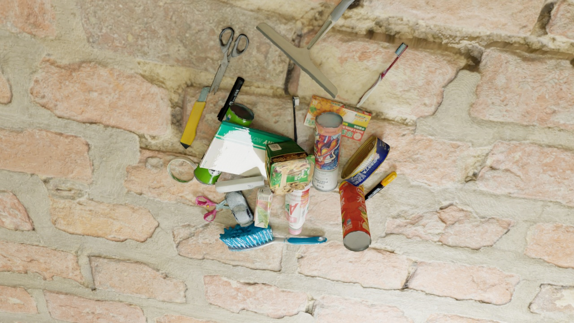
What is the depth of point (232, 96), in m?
1.041
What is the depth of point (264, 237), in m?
1.226
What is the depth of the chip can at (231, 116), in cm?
109.2
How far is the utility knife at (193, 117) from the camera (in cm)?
108.8
